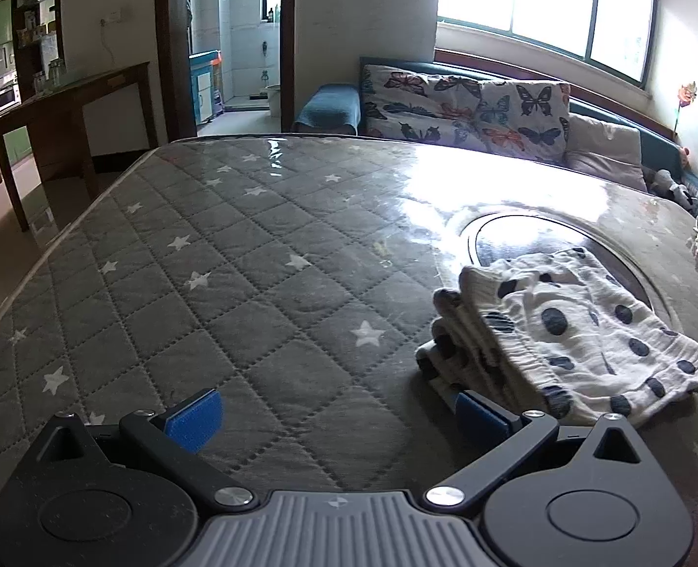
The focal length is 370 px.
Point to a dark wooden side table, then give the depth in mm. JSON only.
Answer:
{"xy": [69, 102], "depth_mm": 1189}

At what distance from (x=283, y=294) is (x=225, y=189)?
0.679ft

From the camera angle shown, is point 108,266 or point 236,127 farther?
point 236,127

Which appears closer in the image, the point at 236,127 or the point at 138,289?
the point at 138,289

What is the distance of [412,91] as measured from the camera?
159.2 centimetres

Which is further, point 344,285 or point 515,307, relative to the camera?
point 344,285

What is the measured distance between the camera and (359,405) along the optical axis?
8.25 inches

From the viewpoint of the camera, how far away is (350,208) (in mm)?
388

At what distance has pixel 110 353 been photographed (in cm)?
22.2

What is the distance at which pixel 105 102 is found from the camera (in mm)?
1800

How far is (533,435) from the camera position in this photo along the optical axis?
0.076 m

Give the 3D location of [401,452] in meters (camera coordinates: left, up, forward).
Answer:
(-0.030, -0.095, 0.186)

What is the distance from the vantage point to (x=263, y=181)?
0.434 metres

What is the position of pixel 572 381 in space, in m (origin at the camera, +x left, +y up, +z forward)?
(-0.119, -0.050, 0.160)

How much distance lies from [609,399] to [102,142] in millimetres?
2833

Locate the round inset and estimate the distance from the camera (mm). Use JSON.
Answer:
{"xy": [518, 238], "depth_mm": 372}

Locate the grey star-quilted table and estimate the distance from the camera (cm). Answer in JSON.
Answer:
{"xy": [250, 272], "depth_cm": 29.7}

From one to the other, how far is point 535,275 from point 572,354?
72 mm

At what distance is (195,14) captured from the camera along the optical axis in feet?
9.474

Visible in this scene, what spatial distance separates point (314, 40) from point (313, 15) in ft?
0.507
